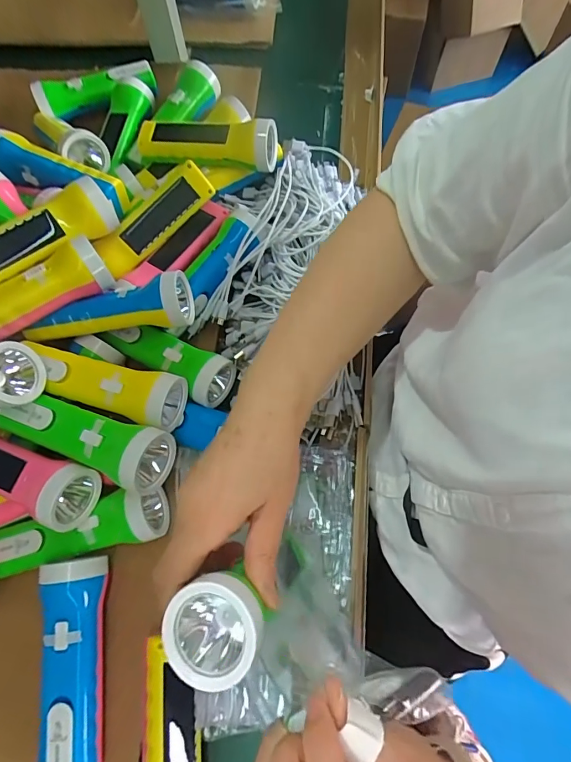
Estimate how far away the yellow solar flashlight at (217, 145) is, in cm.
50.8
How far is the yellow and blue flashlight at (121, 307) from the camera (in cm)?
42.0
